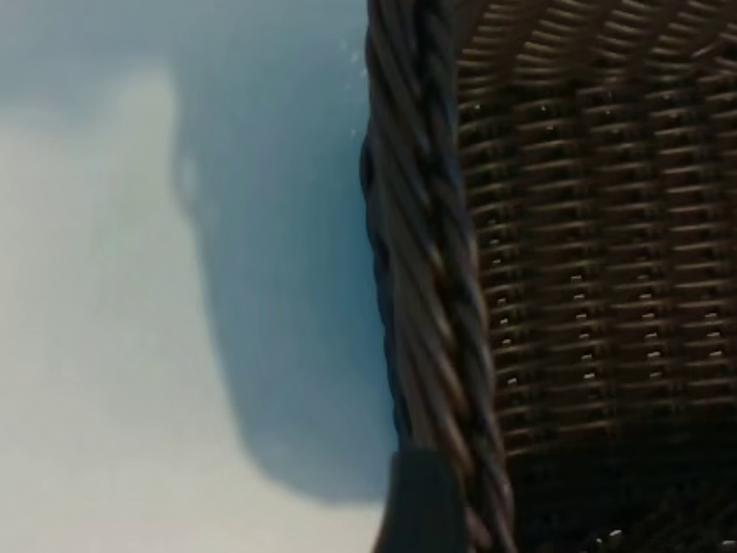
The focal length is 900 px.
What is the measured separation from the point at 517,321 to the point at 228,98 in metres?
0.115

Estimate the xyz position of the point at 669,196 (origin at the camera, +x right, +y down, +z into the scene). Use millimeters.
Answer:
(97, -26, 298)

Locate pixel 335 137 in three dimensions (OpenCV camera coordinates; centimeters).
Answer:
(-1.1, -4.5, 28.8)

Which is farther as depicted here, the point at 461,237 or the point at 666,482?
the point at 666,482

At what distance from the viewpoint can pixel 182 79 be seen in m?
0.274

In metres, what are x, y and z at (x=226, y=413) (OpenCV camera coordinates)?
(-0.045, 0.043, 0.287)

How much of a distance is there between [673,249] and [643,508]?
8.4 cm

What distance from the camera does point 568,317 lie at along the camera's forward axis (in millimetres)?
295

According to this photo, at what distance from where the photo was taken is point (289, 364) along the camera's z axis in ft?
0.955

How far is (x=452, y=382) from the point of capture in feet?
0.649

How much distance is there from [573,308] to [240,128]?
0.395 ft

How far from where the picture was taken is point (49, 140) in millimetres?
266

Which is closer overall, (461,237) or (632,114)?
(461,237)

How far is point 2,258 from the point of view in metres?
0.265

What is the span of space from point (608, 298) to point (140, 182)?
0.501ft

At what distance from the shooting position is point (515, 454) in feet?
0.970

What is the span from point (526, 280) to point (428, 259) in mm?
100

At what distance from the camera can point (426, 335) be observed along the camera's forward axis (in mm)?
199

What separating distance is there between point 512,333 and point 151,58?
0.141 m

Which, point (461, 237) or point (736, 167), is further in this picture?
point (736, 167)

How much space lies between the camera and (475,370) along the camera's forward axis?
198mm
